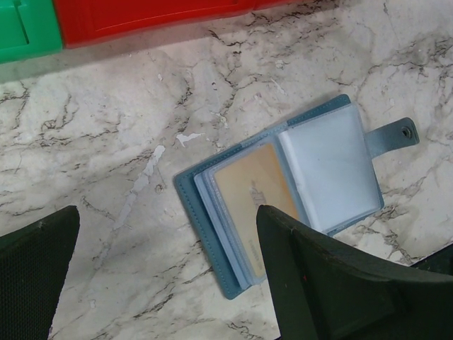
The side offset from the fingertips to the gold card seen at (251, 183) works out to 57 millimeters to the right.
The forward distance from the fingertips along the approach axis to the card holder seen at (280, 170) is 68 millimeters.
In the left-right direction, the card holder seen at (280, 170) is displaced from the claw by 82 millimeters to the right.
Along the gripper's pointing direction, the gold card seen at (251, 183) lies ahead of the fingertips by 54 millimeters.
